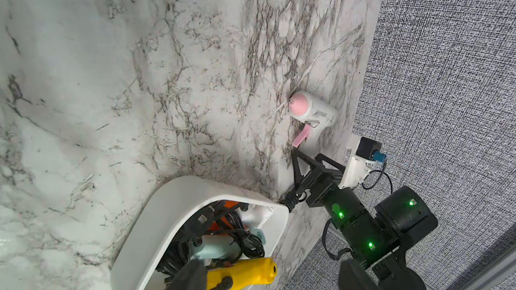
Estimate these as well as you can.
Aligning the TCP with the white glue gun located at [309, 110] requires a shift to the right.
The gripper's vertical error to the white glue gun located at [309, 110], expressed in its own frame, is 2.5 centimeters down.
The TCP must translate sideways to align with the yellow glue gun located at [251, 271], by 2.0 centimeters left.
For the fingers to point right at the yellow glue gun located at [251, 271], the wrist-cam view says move down.
